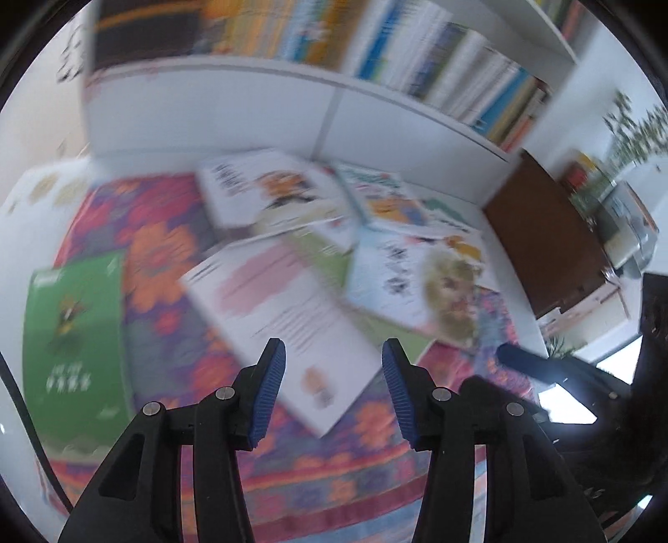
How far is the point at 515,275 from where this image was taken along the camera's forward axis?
0.520m

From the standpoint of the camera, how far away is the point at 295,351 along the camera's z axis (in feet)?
0.823

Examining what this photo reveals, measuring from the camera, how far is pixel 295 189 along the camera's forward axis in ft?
1.210

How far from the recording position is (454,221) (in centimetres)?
48.8

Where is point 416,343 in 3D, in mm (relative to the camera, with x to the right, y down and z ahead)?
(101, 77, 286)

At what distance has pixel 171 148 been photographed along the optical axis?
365mm

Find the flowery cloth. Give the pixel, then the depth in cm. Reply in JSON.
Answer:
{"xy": [167, 234], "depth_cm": 27.0}

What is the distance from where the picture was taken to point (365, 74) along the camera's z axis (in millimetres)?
361

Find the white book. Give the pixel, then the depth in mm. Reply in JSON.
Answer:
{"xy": [288, 322], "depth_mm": 265}

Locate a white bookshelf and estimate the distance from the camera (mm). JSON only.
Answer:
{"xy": [259, 113], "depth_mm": 363}

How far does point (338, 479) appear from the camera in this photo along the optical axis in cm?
19.2

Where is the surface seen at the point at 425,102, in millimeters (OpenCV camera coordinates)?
(199, -368, 420)

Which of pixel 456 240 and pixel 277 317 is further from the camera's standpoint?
pixel 456 240

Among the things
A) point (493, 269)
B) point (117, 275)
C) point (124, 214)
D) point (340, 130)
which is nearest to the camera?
point (117, 275)

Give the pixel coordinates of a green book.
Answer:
[73,347]

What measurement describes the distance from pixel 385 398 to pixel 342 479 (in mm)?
100

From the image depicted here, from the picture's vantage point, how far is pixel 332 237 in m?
0.340

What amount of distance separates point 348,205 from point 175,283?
271 millimetres

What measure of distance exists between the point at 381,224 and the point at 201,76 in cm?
38.0

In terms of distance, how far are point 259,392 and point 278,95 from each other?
437 millimetres

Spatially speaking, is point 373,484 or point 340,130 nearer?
point 373,484
